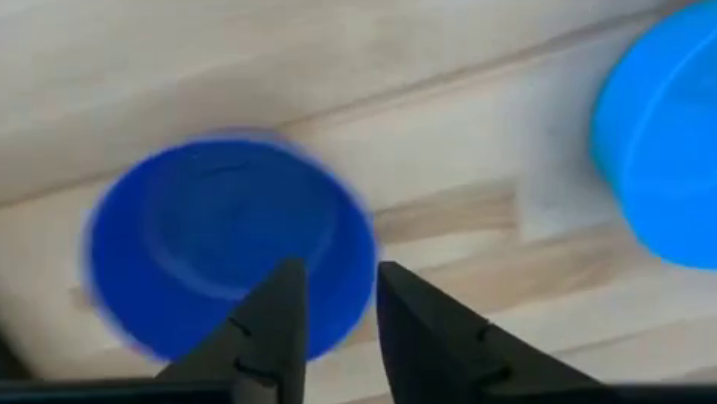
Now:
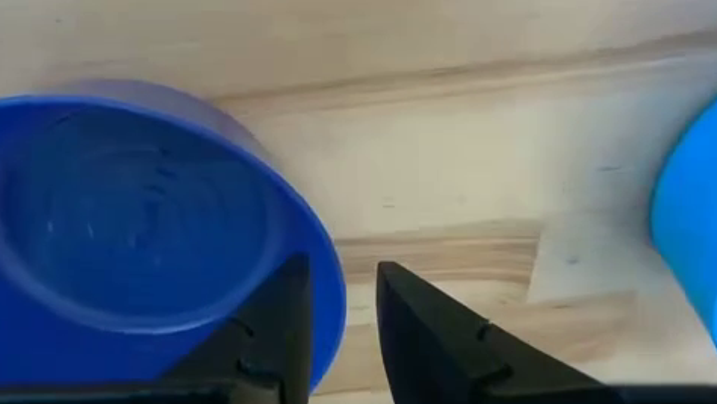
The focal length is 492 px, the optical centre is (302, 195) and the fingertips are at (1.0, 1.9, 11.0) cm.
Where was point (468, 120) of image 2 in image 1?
[443, 113]
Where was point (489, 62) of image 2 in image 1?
[449, 72]
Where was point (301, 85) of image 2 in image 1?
[332, 108]
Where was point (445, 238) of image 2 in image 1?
[447, 200]
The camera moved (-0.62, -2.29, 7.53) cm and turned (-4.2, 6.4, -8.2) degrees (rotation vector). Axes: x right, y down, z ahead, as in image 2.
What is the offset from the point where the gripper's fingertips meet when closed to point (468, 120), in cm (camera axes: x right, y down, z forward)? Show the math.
Same point in image 1: (443, 113)
Lens distortion: small
Without the rotation = (443, 113) rotated by (4.2, -6.4, 8.2) degrees = (399, 95)
Disparity in x = 399 - 468 = -69 px
Pixels from centre = 399 - 302 = 97 px
Depth = (focal length × move right - pixels from centre × move ahead) / disparity = (492 × (-0.62) - 97 × 7.53) / (-69) = (-305.04 - 730.41) / (-69) = -1035.45 / (-69) = 15.0 cm
Right of the camera = (x - centre x) × depth / focal length = (468 - 302) × 15.0 / 492 = 5.1 cm
Down from the camera = (y - centre y) × depth / focal length = (120 - 195) × 15.0 / 492 = -2.3 cm
Offset = (right, down, depth) - fingertips = (5.1, -2.3, 15.0) - (1.0, 1.9, 11.0) = (4.1, -4.2, 4.0) cm
Between the fingers? no
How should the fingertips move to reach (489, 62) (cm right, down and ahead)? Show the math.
Same point in image 1: (449, 72)
Lens distortion: small
Without the rotation = (449, 72) rotated by (4.2, -6.4, 8.2) degrees = (411, 55)
Disparity in x = 411 - 489 = -78 px
Pixels from centre = 411 - 302 = 109 px
Depth = (focal length × move right - pixels from centre × move ahead) / disparity = (492 × (-0.62) - 109 × 7.53) / (-78) = (-305.04 - 820.77) / (-78) = -1125.81 / (-78) = 14.4 cm
Right of the camera = (x - centre x) × depth / focal length = (489 - 302) × 14.4 / 492 = 5.5 cm
Down from the camera = (y - centre y) × depth / focal length = (62 - 195) × 14.4 / 492 = -3.9 cm
Offset = (right, down, depth) - fingertips = (5.5, -3.9, 14.4) - (1.0, 1.9, 11.0) = (4.5, -5.8, 3.4) cm
Between the fingers? no
